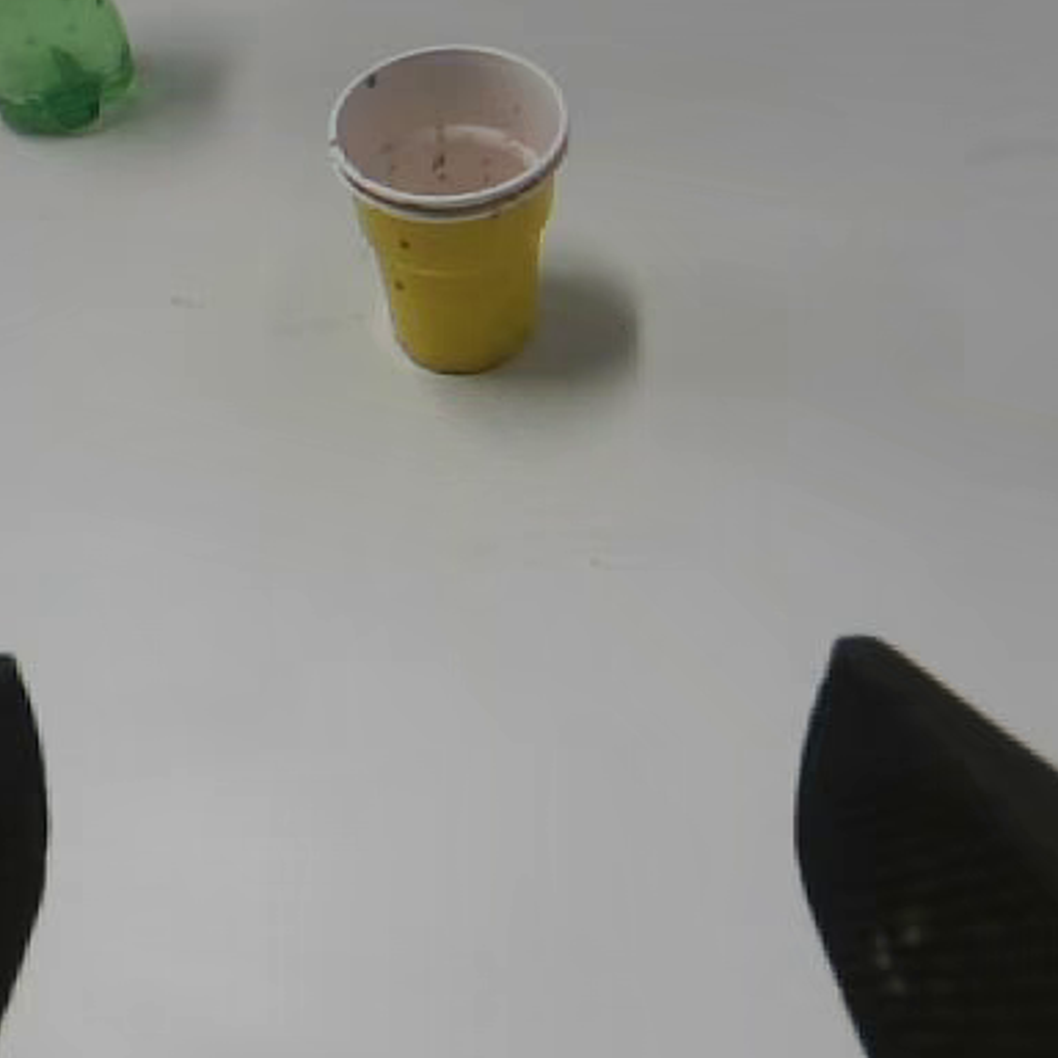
1. Along its longest axis, how long is the cup, in millimeters?
About 96 mm.
2. What's the range from the camera to the cup, in millimeters?
Close to 374 mm.
3. Set the gripper width for the cup: how wide is it, in millimeters?
That'd be about 58 mm.
